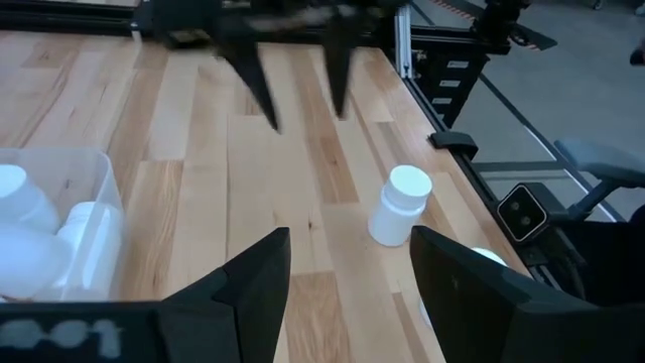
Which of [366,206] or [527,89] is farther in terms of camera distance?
[527,89]

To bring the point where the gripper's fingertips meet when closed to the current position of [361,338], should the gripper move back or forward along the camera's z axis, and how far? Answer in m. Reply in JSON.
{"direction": "forward", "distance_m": 0.134}

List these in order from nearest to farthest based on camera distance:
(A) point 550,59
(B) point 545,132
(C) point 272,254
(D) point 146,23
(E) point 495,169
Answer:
(C) point 272,254
(D) point 146,23
(E) point 495,169
(B) point 545,132
(A) point 550,59

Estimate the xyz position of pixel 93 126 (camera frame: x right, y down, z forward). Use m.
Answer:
(-0.261, -0.066, 0.364)

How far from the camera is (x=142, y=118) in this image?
38.4 centimetres

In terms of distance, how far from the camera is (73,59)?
451 millimetres

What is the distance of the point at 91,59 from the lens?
1.501 ft

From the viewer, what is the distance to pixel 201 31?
205 millimetres

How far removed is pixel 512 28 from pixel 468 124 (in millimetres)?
1538

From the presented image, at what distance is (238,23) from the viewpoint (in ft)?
0.71

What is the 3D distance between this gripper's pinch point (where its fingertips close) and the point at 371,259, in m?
0.19

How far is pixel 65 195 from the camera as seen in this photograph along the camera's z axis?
24.3cm

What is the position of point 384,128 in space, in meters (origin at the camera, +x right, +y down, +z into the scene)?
(0.079, -0.075, 0.434)

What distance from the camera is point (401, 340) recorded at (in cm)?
24.6

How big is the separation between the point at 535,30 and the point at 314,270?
434.2cm

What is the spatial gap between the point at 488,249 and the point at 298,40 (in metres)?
0.46

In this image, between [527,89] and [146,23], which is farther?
[527,89]

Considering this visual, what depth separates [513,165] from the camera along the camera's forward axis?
1832mm

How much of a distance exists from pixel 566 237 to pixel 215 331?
1.074 feet

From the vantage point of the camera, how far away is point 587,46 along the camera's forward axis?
3.37m

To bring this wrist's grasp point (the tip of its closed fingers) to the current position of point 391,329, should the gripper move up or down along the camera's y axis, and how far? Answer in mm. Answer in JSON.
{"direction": "down", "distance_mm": 93}

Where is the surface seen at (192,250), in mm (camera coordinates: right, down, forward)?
(-112, 56, 275)

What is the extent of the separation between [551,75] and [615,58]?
112.3 centimetres

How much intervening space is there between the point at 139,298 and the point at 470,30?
0.73m

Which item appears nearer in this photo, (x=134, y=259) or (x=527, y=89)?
(x=134, y=259)

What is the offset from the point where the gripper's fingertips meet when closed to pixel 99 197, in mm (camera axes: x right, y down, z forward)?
(-156, -11, 99)

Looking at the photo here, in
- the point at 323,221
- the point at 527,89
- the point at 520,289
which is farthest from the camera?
the point at 527,89
